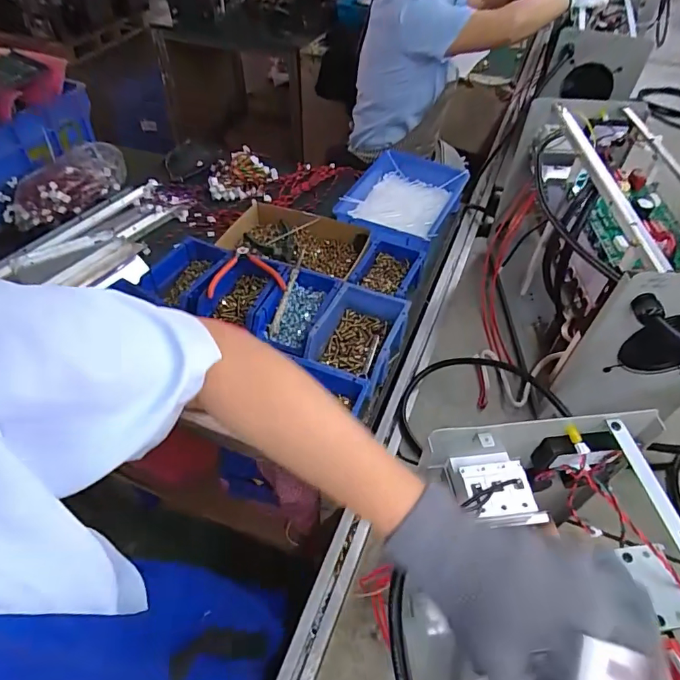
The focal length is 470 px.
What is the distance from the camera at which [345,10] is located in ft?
6.190

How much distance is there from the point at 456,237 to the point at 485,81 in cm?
85.6

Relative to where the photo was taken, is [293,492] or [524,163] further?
[524,163]

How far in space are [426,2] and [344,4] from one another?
3.004 feet

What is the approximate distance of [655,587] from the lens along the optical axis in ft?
1.212

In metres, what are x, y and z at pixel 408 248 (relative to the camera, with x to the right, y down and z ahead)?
(0.130, -0.172, 0.895)

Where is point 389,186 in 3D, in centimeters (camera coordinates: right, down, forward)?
(11.2, -34.4, 106.7)

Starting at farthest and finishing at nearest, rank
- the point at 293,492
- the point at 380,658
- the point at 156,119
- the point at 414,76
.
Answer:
the point at 156,119 > the point at 414,76 > the point at 293,492 > the point at 380,658

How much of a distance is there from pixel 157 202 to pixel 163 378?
0.867 m

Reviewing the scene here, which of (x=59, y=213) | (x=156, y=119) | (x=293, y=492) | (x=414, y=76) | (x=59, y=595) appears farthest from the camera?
(x=156, y=119)

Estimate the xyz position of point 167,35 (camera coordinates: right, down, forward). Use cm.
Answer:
(-73.2, -128.6, 202.3)

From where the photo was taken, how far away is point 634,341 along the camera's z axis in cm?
58.0

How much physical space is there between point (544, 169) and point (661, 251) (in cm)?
26.9

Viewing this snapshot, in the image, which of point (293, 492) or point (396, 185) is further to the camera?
point (396, 185)

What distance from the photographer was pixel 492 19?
112.0 cm

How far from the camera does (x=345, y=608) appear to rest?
55.6 centimetres

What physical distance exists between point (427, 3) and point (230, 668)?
1.327 m

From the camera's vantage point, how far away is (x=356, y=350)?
2.524 ft

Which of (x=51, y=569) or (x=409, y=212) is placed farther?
(x=409, y=212)

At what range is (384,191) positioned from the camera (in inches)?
41.75

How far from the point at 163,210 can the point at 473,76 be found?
1.181 m

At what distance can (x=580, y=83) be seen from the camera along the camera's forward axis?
1095 mm

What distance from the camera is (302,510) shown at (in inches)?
31.97
